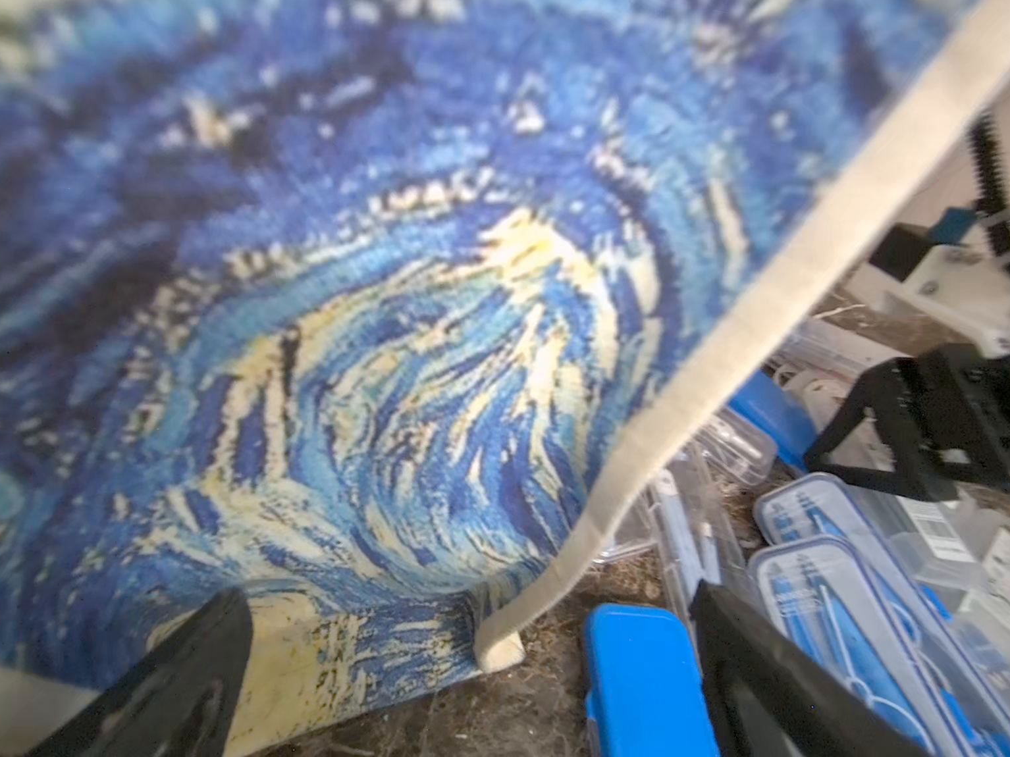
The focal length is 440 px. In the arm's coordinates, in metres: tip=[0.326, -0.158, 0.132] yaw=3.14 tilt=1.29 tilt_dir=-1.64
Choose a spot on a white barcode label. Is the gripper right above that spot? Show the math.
White barcode label: at (943, 538)
Going straight down, the gripper lands at: (408, 726)
Error right in the picture ≈ 0.293 m
Error up in the picture ≈ 0.080 m
Picture right, in the arm's axes = (cos(yaw), sin(yaw)) = (cos(3.14), sin(3.14)) = (-1.000, 0.002)
Picture up, in the arm's axes = (-sin(yaw), cos(yaw)) = (-0.002, -1.000)
Move = error right * picture right + error up * picture up = 0.293 * (-1.000, 0.002) + 0.080 * (-0.002, -1.000) = (-0.293, -0.079) m
Goal = tip + move = (0.326, -0.158) + (-0.293, -0.079) = (0.033, -0.237) m
Distance to move = sqrt((-0.293)^2 + (-0.079)^2) = 0.303 m
Lined up (within 0.02 m)? 0.303 >= 0.02, so no
